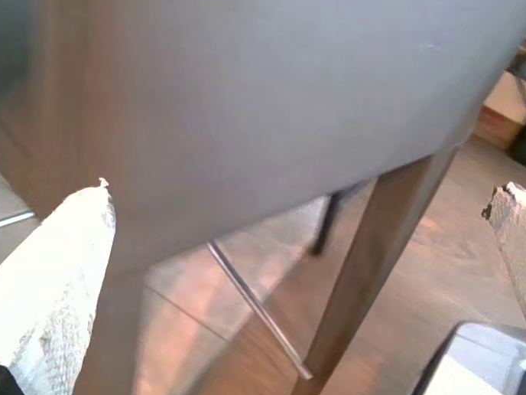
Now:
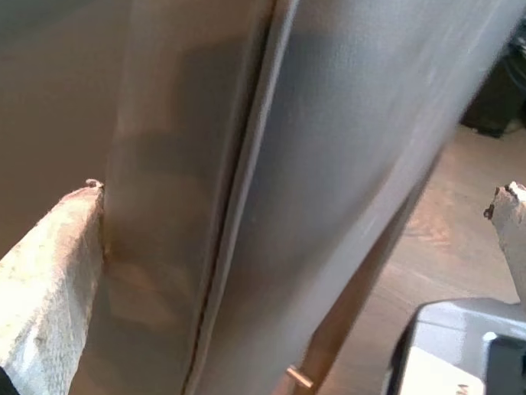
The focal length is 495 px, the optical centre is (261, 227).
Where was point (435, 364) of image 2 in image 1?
[464, 374]
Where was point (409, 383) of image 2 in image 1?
[436, 385]
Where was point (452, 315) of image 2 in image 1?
[490, 336]
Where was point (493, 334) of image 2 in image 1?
out of view
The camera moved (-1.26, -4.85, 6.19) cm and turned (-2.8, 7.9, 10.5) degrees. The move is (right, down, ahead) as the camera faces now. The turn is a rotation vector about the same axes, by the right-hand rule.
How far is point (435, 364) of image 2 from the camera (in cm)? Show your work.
Match in image 1: (464, 374)
Lens distortion: small
Corrected for the turn = (464, 374) rotated by (2.8, -7.9, -10.5) degrees = (406, 311)
Shift in y = 311 - 364 = -53 px
Pixels from centre = 311 - 227 = 84 px
Depth = (focal length · move down - pixels from centre · move ahead) / shift = (495 · (-4.85) - 84 · 6.19) / (-53) = (-2400.75 - 519.96) / (-53) = -2920.71 / (-53) = 55.1 cm
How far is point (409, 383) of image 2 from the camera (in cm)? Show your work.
Match in image 1: (436, 385)
Lens distortion: small
Corrected for the turn = (436, 385) rotated by (2.8, -7.9, -10.5) degrees = (383, 327)
Shift in y = 327 - 383 = -56 px
Pixels from centre = 327 - 227 = 100 px
Depth = (focal length · move down - pixels from centre · move ahead) / shift = (495 · (-4.85) - 100 · 6.19) / (-56) = (-2400.75 - 619) / (-56) = -3019.75 / (-56) = 53.9 cm
